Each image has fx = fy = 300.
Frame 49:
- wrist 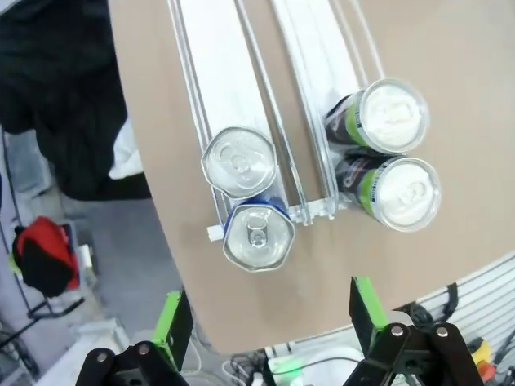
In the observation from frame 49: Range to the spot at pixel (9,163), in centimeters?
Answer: 113.2cm
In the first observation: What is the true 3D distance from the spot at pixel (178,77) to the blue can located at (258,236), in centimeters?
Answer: 23.4cm
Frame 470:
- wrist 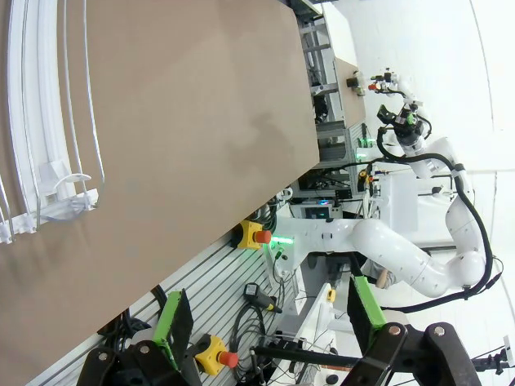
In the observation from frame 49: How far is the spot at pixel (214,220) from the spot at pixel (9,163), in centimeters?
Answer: 145.9cm
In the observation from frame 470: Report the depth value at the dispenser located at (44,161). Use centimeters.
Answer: 26.9cm
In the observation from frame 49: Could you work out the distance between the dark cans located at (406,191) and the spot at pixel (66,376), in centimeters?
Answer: 152.8cm
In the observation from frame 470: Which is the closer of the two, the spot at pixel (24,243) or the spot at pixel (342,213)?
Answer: the spot at pixel (24,243)
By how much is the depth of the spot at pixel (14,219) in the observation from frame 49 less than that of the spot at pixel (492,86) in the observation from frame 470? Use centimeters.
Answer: 149.3cm
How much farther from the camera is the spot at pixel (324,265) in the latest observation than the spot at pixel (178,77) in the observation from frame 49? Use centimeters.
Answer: 313.2cm
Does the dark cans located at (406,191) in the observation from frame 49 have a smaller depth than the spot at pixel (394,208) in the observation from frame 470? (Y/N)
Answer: Y
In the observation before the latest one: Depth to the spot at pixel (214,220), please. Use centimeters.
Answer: 35.2cm
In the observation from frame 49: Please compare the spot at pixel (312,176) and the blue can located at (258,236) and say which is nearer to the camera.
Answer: the blue can located at (258,236)
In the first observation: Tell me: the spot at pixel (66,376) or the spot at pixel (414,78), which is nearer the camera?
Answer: the spot at pixel (414,78)
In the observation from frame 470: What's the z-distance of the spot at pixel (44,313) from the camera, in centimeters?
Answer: 25.4cm
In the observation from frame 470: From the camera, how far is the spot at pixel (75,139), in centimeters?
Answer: 30.3cm
